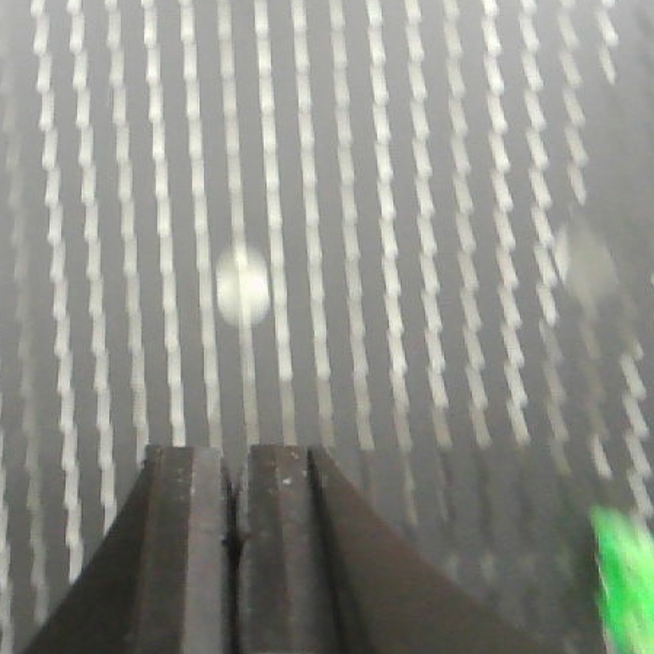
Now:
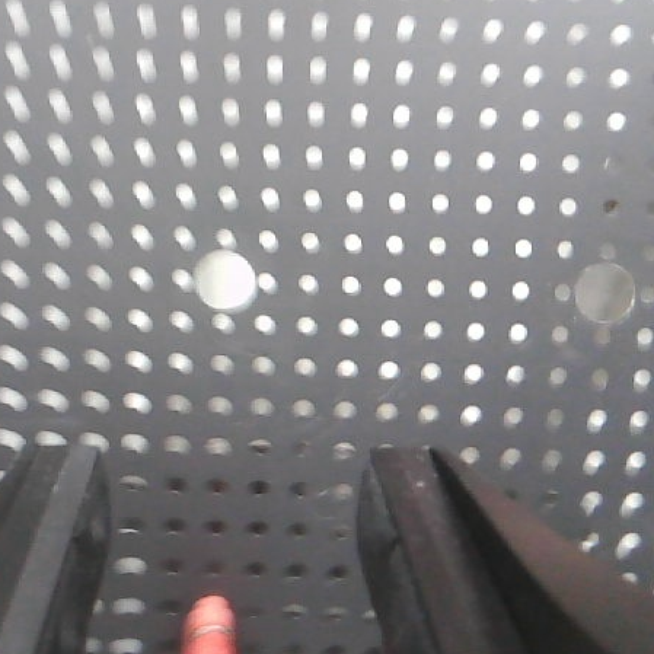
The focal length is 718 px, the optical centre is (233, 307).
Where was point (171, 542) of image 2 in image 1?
hidden
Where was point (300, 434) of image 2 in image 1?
[324, 431]
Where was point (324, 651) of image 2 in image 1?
hidden
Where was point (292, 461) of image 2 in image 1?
hidden
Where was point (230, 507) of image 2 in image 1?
hidden
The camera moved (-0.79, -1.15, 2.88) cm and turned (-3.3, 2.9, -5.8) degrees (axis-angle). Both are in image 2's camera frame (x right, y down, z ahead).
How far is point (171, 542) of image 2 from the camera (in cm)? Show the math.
Match in image 1: hidden, so can't triangulate
Depth by eye ≈ 27.9 cm
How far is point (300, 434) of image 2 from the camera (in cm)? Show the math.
Match in image 1: (324, 431)
Lens distortion: small
Without the rotation = (324, 431) rotated by (3.3, -2.9, 5.8) degrees = (276, 395)
Disparity in y = 395 - 434 = -39 px
Pixels from centre = 395 - 307 = 88 px
Depth = (focal length · move down - pixels from centre · move ahead) / disparity = (718 · (-1.15) - 88 · 2.88) / (-39) = (-825.7 - 253.44) / (-39) = -1079.14 / (-39) = 27.7 cm
